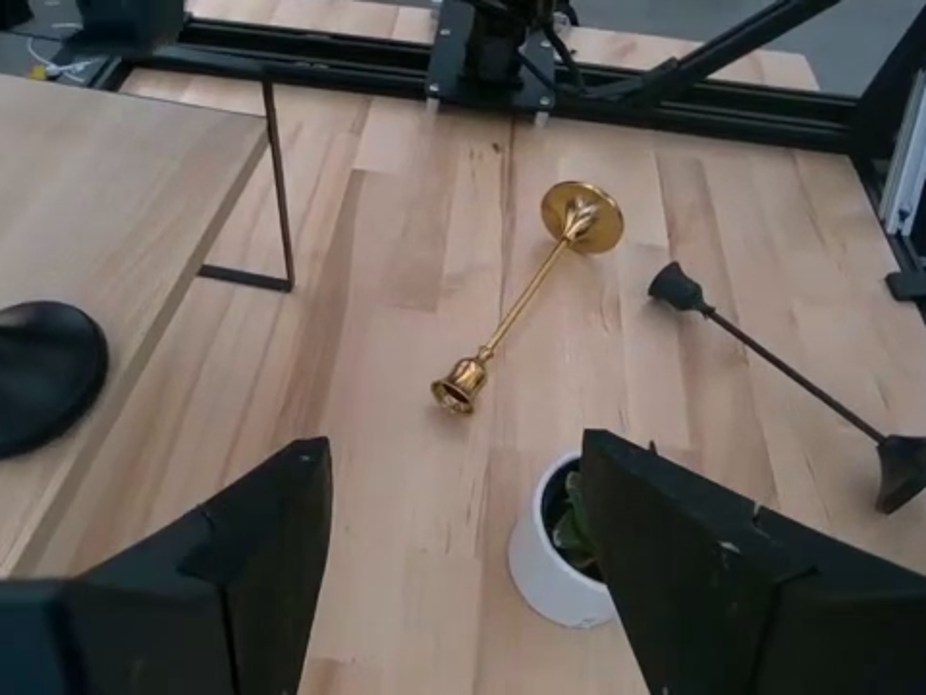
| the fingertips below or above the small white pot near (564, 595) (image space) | Above. |
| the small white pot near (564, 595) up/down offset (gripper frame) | 16.4 centimetres down. |
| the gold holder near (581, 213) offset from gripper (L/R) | 12.2 centimetres right. |
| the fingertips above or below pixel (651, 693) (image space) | Above. |
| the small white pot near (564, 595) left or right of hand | Right. |
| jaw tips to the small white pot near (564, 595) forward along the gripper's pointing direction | 15.5 centimetres. |
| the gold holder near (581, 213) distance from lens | 47.1 centimetres. |
